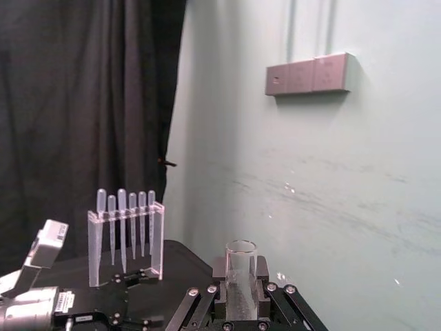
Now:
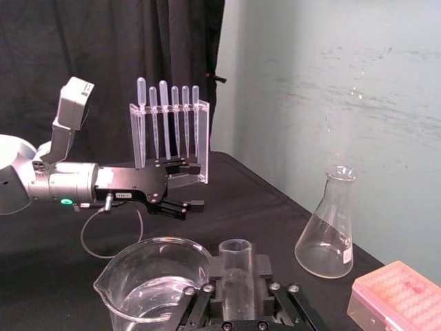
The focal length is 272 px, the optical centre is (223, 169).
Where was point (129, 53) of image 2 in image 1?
[82, 143]
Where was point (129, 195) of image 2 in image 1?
[90, 317]
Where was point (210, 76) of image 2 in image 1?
[161, 161]
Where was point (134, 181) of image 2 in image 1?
[95, 303]
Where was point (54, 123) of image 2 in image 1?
[26, 264]
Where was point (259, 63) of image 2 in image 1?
[206, 152]
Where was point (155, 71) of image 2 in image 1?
[108, 161]
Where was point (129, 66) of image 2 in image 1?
[81, 154]
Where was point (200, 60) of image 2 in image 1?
[153, 154]
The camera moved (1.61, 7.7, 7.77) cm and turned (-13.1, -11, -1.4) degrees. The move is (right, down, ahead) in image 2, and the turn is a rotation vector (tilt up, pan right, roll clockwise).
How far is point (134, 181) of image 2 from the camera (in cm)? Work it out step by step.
In image 1: (95, 303)
Lens distortion: small
Without the rotation = (95, 303) rotated by (13.1, 11, 1.4) degrees = (159, 224)
Disparity in y = 224 - 181 = 43 px
Pixels from centre = 224 - 169 = 55 px
Depth = (focal length × move down - pixels from centre × move ahead) / disparity = (272 × 7.7 - 55 × 7.77) / 43 = (2094.4 - 427.35) / 43 = 1667.05 / 43 = 38.8 cm
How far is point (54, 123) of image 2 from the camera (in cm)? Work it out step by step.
In image 1: (26, 264)
Lens distortion: small
Without the rotation = (26, 264) rotated by (13.1, 11, 1.4) degrees = (102, 189)
Disparity in y = 189 - 123 = 66 px
Pixels from centre = 189 - 169 = 20 px
Depth = (focal length × move down - pixels from centre × move ahead) / disparity = (272 × 7.7 - 20 × 7.77) / 66 = (2094.4 - 155.4) / 66 = 1939 / 66 = 29.4 cm
